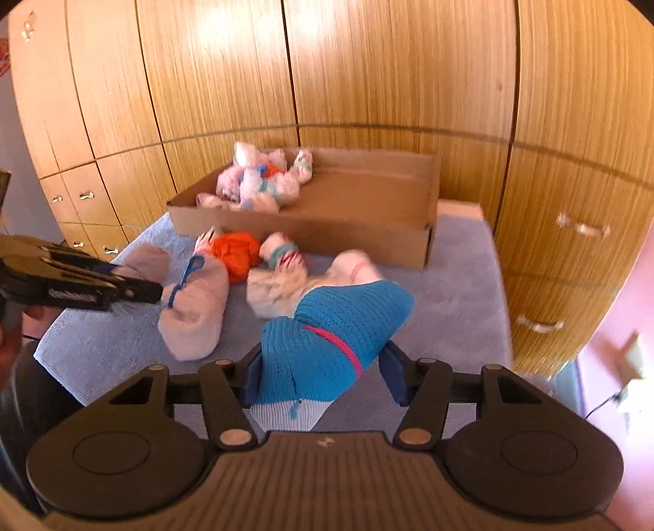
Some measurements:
camera to the loose bundles seen at <274, 288> distance pls
A. 4 inches
B. 9 inches
C. 14 inches
D. 6 inches
B
The spot at <80, 235> is further than the spot at <292, 267> by how much?
A. 26 inches
B. 12 inches
C. 56 inches
A
Depth of the spot at <529, 70> from the viewer?
A. 18 inches
B. 6 inches
C. 32 inches
D. 10 inches
D
Tell me: the spot at <303, 373> or the spot at <281, 260>, which is nearer the camera?
A. the spot at <303, 373>
B. the spot at <281, 260>
A
